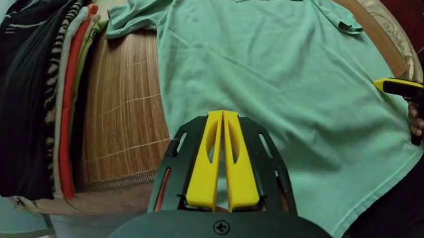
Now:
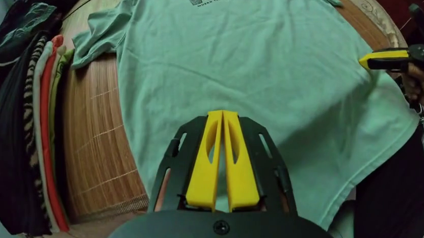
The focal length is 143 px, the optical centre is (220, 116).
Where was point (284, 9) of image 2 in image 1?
[315, 18]
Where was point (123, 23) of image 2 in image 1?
[164, 4]
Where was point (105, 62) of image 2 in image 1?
[143, 36]
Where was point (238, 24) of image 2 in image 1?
[275, 25]
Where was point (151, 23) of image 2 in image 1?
[192, 10]
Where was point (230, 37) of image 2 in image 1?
[267, 35]
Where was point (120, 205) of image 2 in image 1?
[144, 173]
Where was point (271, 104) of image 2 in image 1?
[300, 100]
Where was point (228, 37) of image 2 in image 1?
[266, 35]
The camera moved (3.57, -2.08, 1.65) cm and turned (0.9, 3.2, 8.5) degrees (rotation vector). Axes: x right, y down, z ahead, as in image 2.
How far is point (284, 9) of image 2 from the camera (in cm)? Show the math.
Same point in image 1: (315, 18)
Lens distortion: too large to triangulate
Depth ≈ 25.9 cm
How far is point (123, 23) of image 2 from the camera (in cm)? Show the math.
Same point in image 1: (164, 4)
Lens distortion: too large to triangulate
Depth ≈ 23.9 cm
